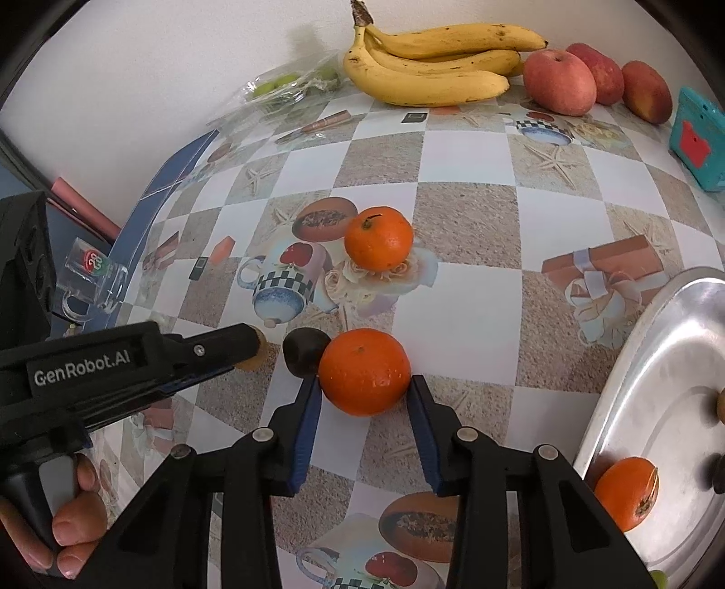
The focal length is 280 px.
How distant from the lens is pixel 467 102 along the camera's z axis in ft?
0.608

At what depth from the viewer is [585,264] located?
11.6 cm

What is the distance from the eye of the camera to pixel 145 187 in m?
0.630

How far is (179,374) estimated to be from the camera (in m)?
0.088

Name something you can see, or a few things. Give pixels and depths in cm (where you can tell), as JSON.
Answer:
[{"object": "teal box", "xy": [699, 135]}, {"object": "glass mug", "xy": [92, 276]}, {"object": "brown fruit", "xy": [255, 357], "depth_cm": 14.2}, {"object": "metal tray", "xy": [635, 385]}, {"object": "dark fruit", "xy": [304, 351], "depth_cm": 13.7}]

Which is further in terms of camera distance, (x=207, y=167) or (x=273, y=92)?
(x=207, y=167)

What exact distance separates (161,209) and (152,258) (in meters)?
0.096

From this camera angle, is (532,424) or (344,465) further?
(344,465)

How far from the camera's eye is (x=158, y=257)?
27.7 cm

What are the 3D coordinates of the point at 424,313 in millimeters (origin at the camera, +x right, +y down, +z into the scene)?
(32, 1, 141)

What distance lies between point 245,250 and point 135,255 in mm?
293

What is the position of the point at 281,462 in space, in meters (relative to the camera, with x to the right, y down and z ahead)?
(-0.022, 0.042, 0.066)

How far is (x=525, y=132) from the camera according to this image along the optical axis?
0.517 feet

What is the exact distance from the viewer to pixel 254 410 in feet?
0.507

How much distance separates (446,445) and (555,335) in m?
0.085

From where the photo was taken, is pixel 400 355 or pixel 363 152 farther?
pixel 363 152

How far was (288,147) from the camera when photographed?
0.250 m

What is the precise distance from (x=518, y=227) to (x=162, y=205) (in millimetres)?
494
